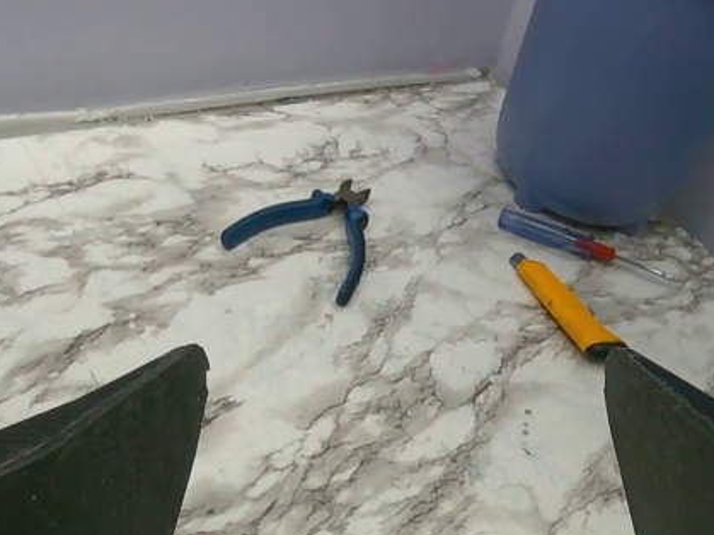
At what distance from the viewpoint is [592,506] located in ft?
1.435

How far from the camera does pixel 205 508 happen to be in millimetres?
389

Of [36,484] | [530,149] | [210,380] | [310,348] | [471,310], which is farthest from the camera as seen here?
[530,149]

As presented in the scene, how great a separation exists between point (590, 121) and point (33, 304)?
1.560 feet

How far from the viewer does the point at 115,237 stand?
53.5 centimetres

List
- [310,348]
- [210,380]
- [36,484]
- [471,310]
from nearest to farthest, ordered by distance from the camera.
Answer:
[36,484]
[210,380]
[310,348]
[471,310]

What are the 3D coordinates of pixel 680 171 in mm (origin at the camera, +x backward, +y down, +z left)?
(-629, -96, -320)

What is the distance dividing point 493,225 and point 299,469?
337 mm

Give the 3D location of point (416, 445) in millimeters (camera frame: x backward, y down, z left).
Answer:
(-447, 120, -41)

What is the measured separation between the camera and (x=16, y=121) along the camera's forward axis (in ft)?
2.038

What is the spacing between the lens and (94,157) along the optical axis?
60.3cm

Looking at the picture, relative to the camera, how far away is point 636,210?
0.661m

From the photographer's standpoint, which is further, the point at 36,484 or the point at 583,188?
the point at 583,188

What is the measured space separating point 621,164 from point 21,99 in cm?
55.1

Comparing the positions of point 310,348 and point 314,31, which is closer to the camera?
point 310,348

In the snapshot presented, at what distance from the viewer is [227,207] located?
0.592m

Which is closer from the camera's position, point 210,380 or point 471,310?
point 210,380

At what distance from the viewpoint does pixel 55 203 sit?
55.1cm

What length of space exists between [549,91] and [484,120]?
0.676ft

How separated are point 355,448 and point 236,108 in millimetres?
416

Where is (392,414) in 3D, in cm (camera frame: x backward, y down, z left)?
(-46.2, 10.2, -2.5)

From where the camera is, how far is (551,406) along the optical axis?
497 millimetres

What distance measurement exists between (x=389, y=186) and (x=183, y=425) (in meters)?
0.545
